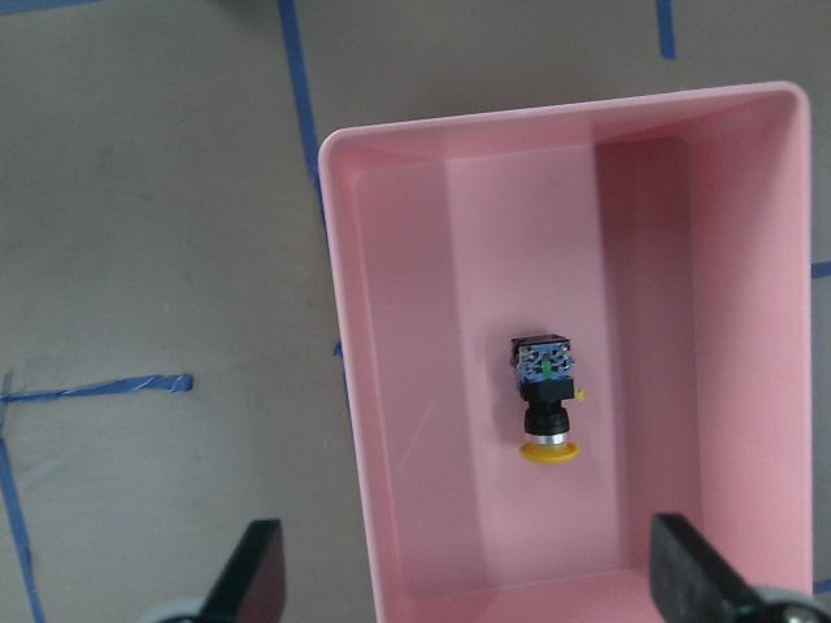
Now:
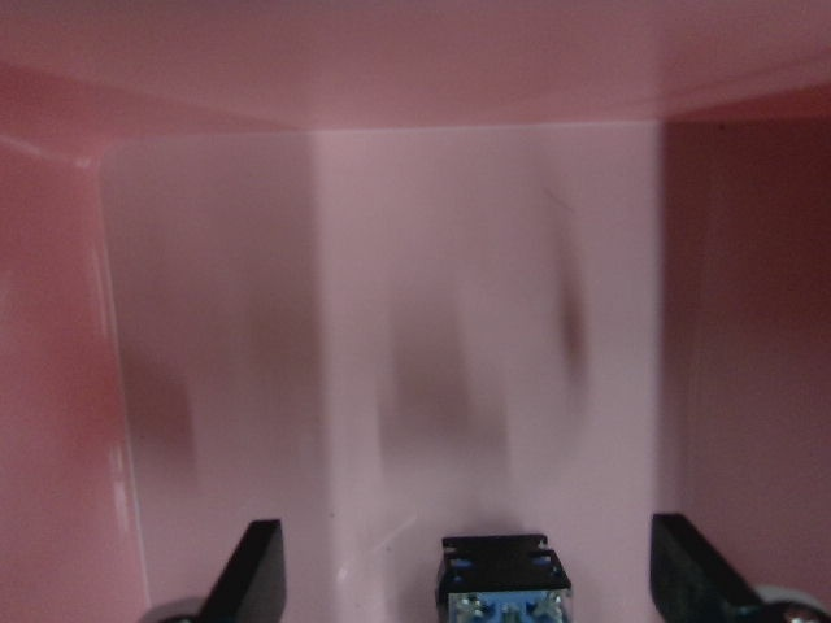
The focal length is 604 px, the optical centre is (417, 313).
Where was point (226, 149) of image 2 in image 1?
[409, 171]
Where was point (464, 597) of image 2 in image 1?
[525, 348]
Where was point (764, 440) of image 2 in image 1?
[652, 283]
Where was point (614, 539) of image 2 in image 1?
[589, 334]
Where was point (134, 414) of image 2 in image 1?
[372, 290]
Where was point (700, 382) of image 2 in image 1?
[620, 258]
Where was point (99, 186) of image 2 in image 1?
[355, 190]
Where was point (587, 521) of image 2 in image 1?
[576, 326]
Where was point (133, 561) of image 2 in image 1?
[373, 358]
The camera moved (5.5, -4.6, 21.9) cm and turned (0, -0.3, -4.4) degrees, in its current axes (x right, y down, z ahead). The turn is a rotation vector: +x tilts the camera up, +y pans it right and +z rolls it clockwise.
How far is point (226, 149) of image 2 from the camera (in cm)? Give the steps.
Same point in image 1: (409, 171)
Lens distortion: small
Without the rotation = (409, 171) rotated by (0, 0.3, 4.4) degrees = (423, 171)
Parallax in x = 423 - 226 = 197 px
Pixels from centre = 423 - 417 = 6 px
Depth = (focal length * move right - pixels from centre * move ahead) / parallax = (604 * 5.5 - 6 * 21.9) / 197 = (3322 - 131.4) / 197 = 3190.6 / 197 = 16.2 cm
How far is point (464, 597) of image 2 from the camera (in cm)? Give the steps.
Same point in image 1: (525, 348)
Lens distortion: small
Without the rotation = (525, 348) rotated by (0, 0.3, 4.4) degrees = (525, 356)
Parallax in y = 356 - 597 = -241 px
Pixels from centre = 356 - 313 = 43 px
Depth = (focal length * move down - pixels from centre * move ahead) / parallax = (604 * (-4.6) - 43 * 21.9) / (-241) = (-2778.4 - 941.7) / (-241) = -3720.1 / (-241) = 15.4 cm
